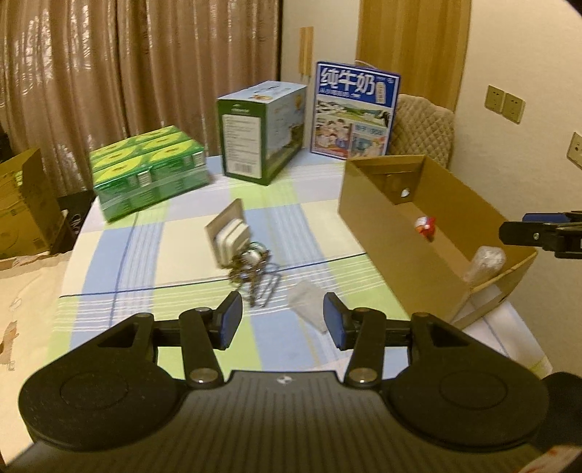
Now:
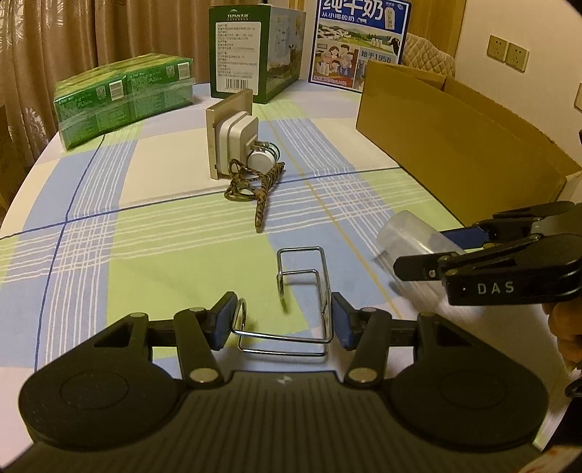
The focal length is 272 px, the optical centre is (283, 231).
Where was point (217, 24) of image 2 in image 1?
[224, 116]
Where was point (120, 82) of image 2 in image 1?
[147, 172]
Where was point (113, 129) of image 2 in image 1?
[144, 207]
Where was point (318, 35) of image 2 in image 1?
[317, 110]
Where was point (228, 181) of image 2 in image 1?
[229, 270]
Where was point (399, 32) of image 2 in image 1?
[389, 105]
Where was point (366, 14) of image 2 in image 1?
[359, 89]
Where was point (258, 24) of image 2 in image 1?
[258, 119]
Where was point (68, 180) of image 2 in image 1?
[113, 254]
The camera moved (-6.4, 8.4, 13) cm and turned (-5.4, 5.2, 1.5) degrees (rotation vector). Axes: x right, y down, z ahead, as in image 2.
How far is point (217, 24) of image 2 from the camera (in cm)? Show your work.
Match in image 1: (224, 116)
Lens distortion: too large to triangulate
Depth ≈ 38.8 cm
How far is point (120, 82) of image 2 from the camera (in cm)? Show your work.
Match in image 1: (147, 172)
Lens distortion: too large to triangulate
Depth ≈ 33.9 cm
